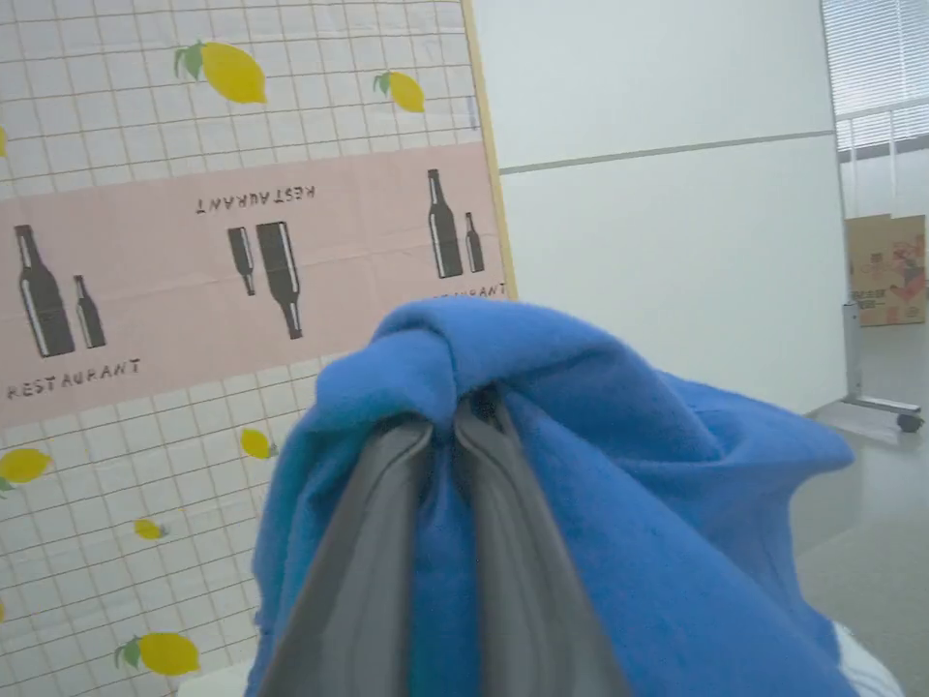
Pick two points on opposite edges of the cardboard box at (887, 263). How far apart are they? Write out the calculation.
Real size ≈ 49.6 cm
Endpoints: (885, 215), (891, 323)
Size in the image = √((891 − 885)² + (323 − 215)²) = 108 px
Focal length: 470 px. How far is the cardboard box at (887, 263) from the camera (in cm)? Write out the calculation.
Distance = focal length × real size ÷ size in the image = 470 × 49.6 ÷ 108 = 215.9 cm
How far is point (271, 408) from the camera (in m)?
0.733
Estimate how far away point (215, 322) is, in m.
0.698
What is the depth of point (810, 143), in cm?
127.0
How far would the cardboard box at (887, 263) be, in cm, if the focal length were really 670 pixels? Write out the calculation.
Distance = focal length × real size ÷ size in the image = 670 × 49.6 ÷ 108 = 307.7 cm
